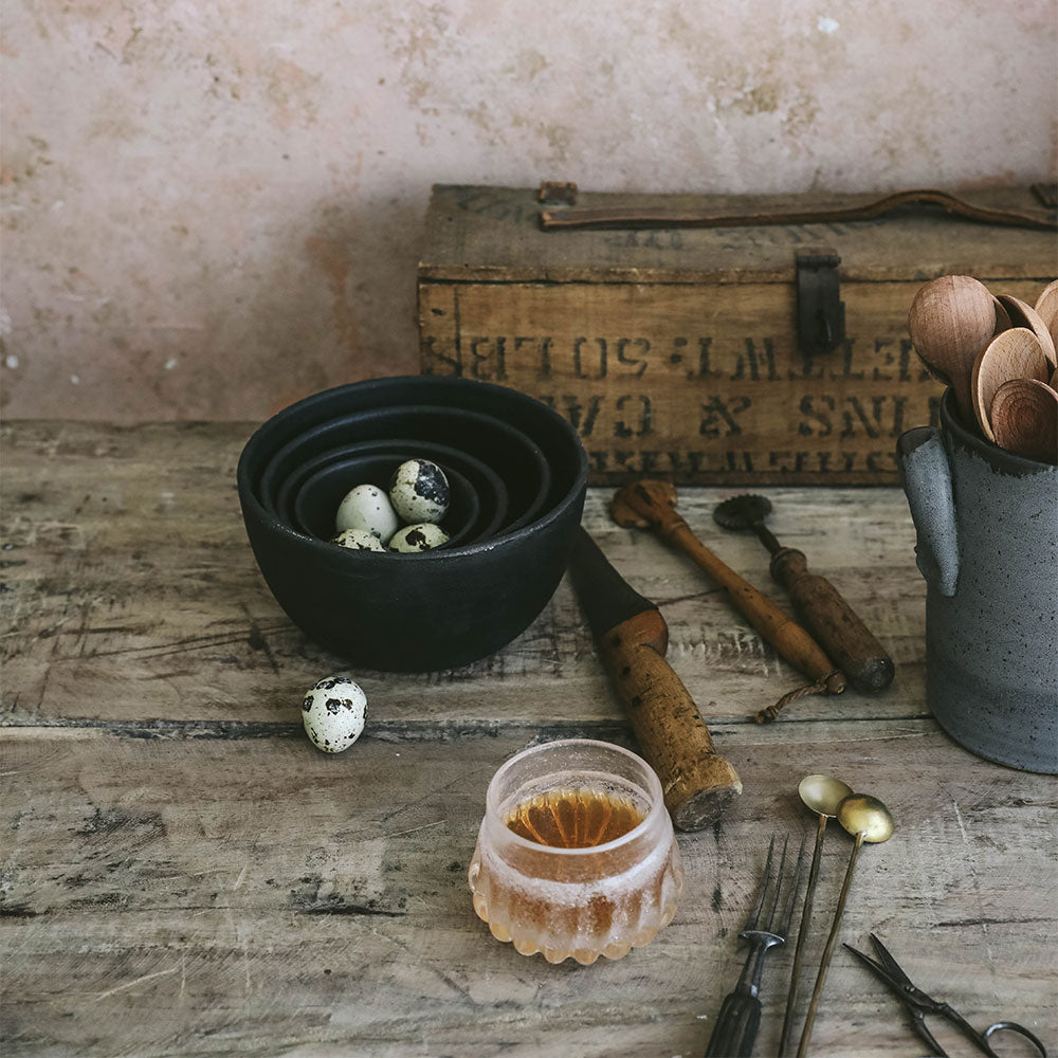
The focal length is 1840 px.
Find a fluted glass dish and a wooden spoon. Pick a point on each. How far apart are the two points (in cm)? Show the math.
Fluted glass dish: pixel (576, 853), depth ~ 75.7 cm
Wooden spoon: pixel (952, 331), depth ~ 82.0 cm
Offset in the image plane ~ 27.9 cm
Depth offset = 82.0 - 75.7 = 6.3 cm
Distance = sqrt(offset in the image plane**2 + depth offset**2) = sqrt(27.9**2 + 6.3**2) = 28.6 cm
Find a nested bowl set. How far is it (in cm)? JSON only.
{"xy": [479, 518], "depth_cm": 95.0}
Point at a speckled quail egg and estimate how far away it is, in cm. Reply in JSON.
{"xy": [334, 713], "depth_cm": 87.2}
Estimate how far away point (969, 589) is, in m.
0.84
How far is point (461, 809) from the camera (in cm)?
84.9
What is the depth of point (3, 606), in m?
0.98
